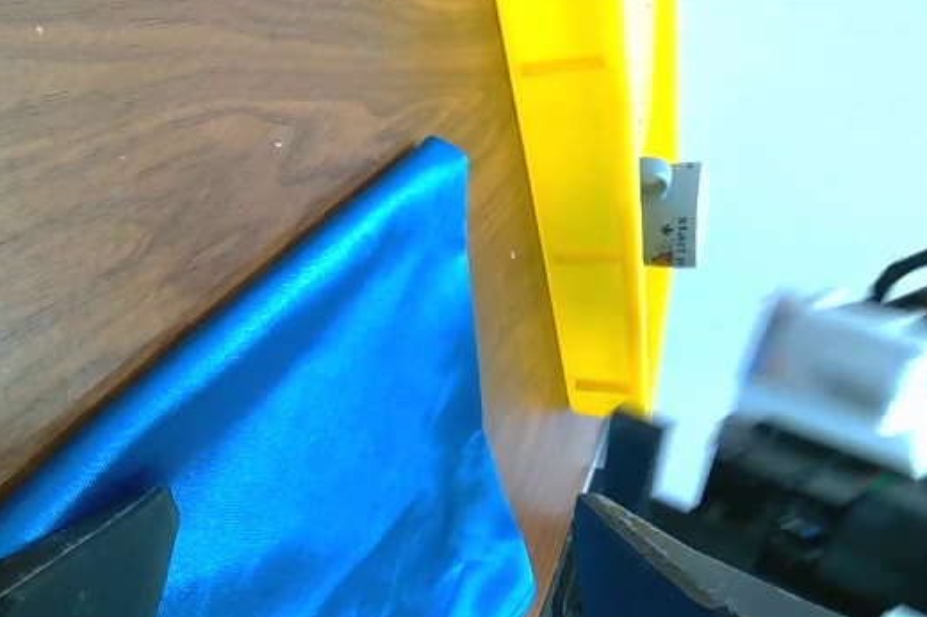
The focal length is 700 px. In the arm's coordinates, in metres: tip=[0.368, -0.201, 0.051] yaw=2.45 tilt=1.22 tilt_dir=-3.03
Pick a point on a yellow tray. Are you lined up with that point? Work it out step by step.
Yellow tray: pixel (587, 25)
Where the gripper would land if it went straight down: (212, 485)
Gap right in the image ≈ 0.208 m
Gap up in the image ≈ 0.176 m
Image right, in the arm's axes = (cos(yaw), sin(yaw)) = (cos(2.45), sin(2.45)) = (-0.770, 0.638)
Image up, in the arm's axes = (-sin(yaw), cos(yaw)) = (-0.638, -0.770)
Move = gap right · image right + gap up · image up = 0.208 · (-0.770, 0.638) + 0.176 · (-0.638, -0.770) = (-0.272, -0.003) m
Goal = tip + move = (0.368, -0.201) + (-0.272, -0.003) = (0.096, -0.204) m
Distance to move = √((-0.272)² + (-0.003)²) = 0.272 m
Lined up (within 0.02 m)? 0.272 ≥ 0.02, so no
